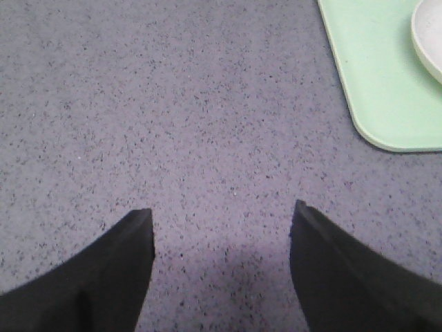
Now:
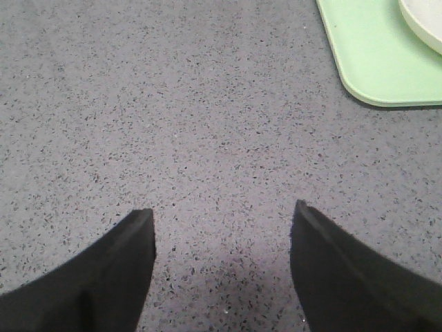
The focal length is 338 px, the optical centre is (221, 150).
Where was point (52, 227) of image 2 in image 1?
hidden
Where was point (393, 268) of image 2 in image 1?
on the gripper
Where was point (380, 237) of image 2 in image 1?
hidden
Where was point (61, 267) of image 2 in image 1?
on the gripper
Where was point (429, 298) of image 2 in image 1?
on the gripper
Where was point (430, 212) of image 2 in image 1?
out of view
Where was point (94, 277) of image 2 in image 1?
on the gripper
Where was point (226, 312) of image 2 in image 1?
out of view
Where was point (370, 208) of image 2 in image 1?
hidden
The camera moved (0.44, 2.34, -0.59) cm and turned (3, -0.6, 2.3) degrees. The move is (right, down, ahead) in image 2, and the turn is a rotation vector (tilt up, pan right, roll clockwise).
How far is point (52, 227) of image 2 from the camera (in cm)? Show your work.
In image 1: hidden, so can't triangulate
Estimated depth ≈ 24.2 cm
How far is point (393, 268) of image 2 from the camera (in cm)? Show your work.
In image 1: it moves with the camera, so can't triangulate
Estimated depth ≈ 7.6 cm
